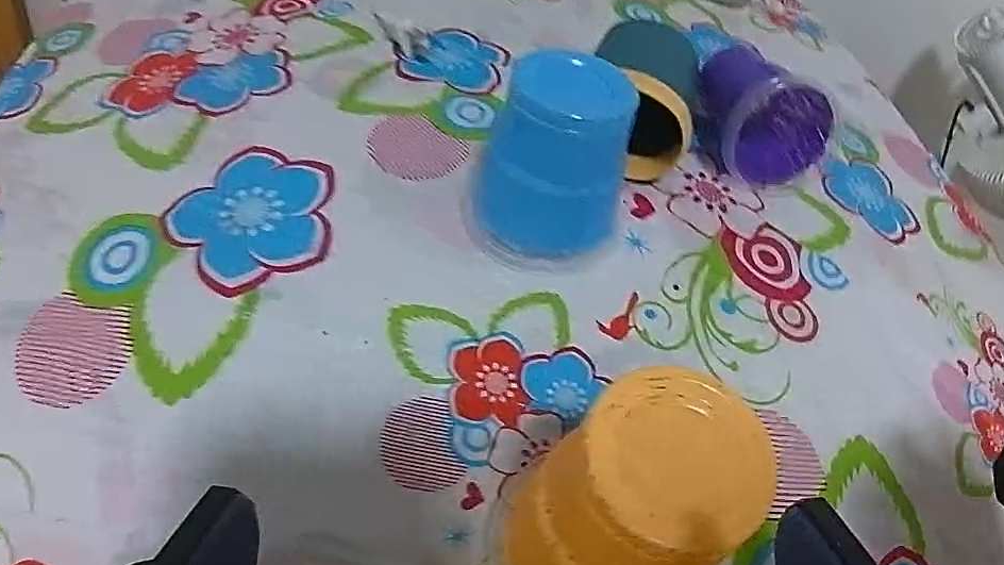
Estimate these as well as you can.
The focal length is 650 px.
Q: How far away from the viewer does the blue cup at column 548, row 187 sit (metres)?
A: 0.264 metres
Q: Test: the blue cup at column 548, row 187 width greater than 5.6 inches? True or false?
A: False
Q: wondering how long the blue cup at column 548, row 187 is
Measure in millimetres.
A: 92 millimetres
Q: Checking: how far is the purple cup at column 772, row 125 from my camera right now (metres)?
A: 0.370 metres
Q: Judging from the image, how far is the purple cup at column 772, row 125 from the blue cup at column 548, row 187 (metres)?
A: 0.192 metres
